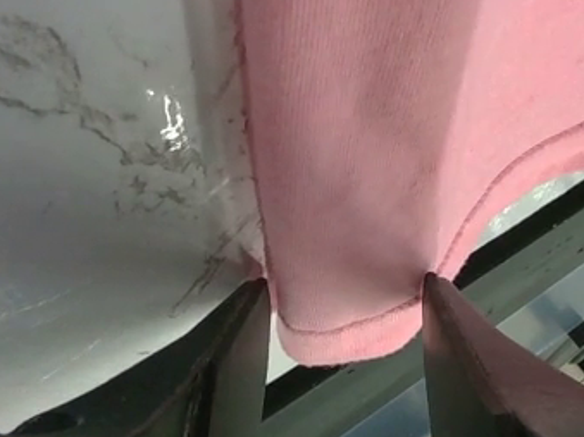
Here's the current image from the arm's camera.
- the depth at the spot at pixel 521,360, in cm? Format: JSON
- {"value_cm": 9.6}
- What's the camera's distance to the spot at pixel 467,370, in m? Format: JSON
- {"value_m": 0.092}
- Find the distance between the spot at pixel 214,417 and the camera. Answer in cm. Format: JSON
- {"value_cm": 9.0}
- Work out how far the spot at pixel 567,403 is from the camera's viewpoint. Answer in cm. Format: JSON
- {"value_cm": 7.9}
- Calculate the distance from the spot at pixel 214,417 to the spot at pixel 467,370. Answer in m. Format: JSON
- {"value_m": 0.035}
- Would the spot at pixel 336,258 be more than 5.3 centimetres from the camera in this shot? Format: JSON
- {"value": true}
